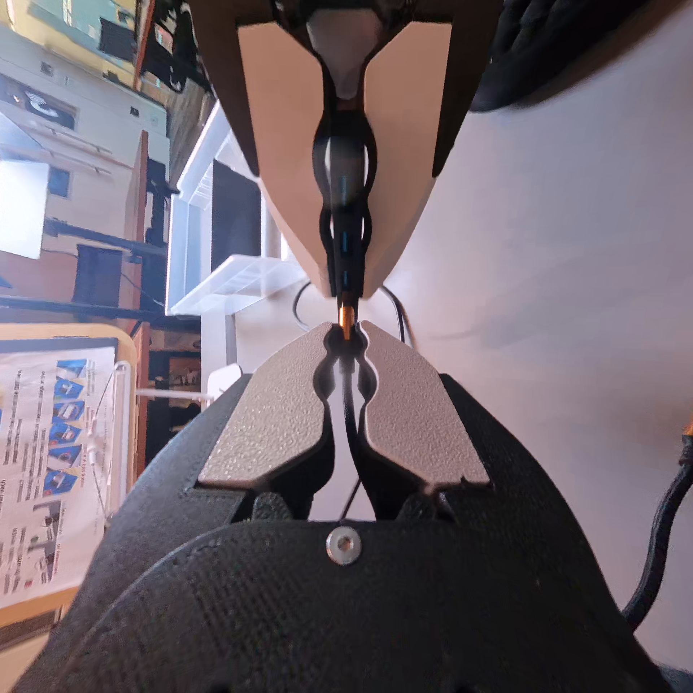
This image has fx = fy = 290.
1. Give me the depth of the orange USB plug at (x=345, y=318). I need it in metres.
0.127 metres from the camera.
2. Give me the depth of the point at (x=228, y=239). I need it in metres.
0.413 metres from the camera.
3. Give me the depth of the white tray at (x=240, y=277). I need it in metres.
0.336 metres from the camera.
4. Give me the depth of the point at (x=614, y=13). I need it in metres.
0.150 metres from the camera.
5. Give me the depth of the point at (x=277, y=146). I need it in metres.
0.103 metres from the camera.
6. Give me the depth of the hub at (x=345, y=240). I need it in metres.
0.115 metres from the camera.
